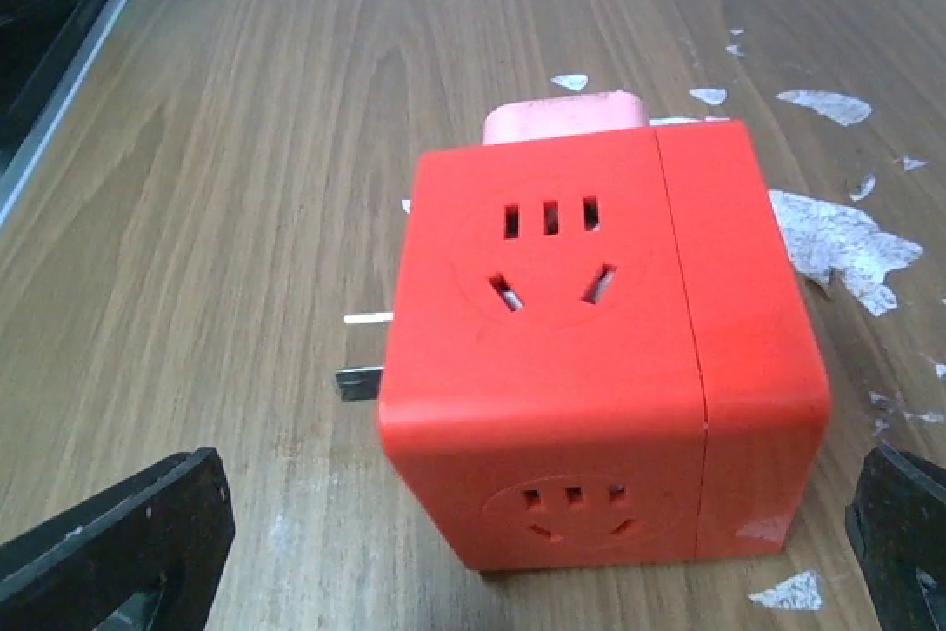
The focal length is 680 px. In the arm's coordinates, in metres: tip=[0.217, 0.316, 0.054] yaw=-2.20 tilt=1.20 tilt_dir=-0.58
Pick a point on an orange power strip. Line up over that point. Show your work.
Orange power strip: pixel (607, 393)
Going straight down, the gripper lands at: (541, 492)
Offset right in the picture ≈ 0.010 m
Offset up in the picture ≈ 0.006 m
Picture right, in the arm's axes = (cos(yaw), sin(yaw)) = (cos(-2.20), sin(-2.20)) = (-0.589, -0.808)
Picture up, in the arm's axes = (-sin(yaw), cos(yaw)) = (0.808, -0.589)
Move = offset right × picture right + offset up × picture up = 0.010 × (-0.589, -0.808) + 0.006 × (0.808, -0.589) = (-0.001, -0.012) m
New position = tip + move = (0.217, 0.316) + (-0.001, -0.012) = (0.216, 0.304) m
Distance to move = √((-0.001)² + (-0.012)²) = 0.012 m
Lined up already (within 0.02 m)? 0.012 < 0.02, so yes
